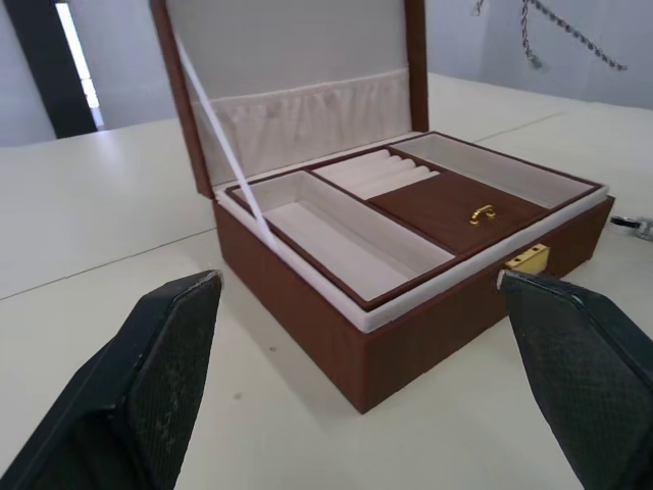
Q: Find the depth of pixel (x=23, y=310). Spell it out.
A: eleven inches
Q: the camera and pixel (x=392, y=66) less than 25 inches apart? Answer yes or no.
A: yes
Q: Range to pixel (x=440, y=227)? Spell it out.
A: nine inches
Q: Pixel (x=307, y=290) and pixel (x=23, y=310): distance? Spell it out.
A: eight inches
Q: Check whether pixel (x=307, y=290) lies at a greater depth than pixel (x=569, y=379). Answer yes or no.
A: yes
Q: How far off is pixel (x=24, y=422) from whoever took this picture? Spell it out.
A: eight inches
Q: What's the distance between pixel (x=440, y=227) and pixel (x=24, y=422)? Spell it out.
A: nine inches
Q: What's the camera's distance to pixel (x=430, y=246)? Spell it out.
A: eight inches
